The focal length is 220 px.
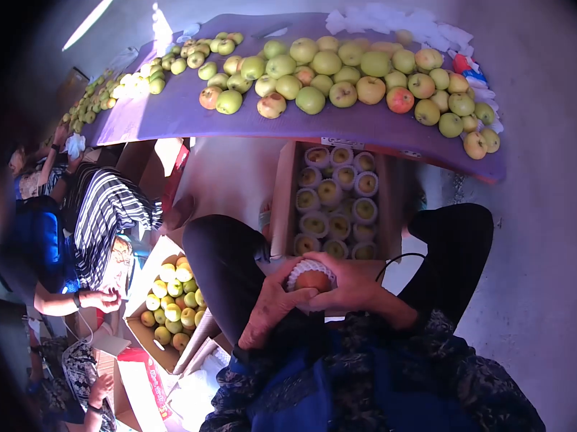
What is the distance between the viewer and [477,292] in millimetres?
431

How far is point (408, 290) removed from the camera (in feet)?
1.353

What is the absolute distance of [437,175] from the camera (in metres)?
0.818

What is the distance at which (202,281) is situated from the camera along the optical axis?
0.384 metres

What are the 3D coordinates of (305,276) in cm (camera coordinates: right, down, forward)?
(2.7, 9.7, 34.5)

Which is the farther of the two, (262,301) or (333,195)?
(333,195)

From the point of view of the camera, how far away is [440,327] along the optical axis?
0.253 meters

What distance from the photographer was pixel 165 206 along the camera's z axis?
3.027ft

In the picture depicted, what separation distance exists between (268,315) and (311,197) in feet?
1.416

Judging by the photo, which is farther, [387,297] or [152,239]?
[152,239]

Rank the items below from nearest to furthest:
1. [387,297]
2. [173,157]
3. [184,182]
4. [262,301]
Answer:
1. [387,297]
2. [262,301]
3. [173,157]
4. [184,182]

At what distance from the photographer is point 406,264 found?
0.780 m

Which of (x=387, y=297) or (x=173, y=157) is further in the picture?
(x=173, y=157)

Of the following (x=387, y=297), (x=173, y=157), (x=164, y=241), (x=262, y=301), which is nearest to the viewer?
(x=387, y=297)

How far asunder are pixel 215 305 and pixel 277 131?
39.8cm

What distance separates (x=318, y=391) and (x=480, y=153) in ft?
1.781

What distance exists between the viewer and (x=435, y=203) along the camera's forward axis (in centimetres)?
79.9

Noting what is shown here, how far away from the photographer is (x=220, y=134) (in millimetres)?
515

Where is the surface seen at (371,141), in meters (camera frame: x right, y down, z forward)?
(0.182, -0.172, 0.455)

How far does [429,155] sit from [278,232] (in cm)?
44.8

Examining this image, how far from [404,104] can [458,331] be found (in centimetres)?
67.7

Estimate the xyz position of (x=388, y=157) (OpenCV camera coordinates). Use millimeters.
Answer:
(290, -177, 593)

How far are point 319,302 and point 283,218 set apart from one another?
1.100ft
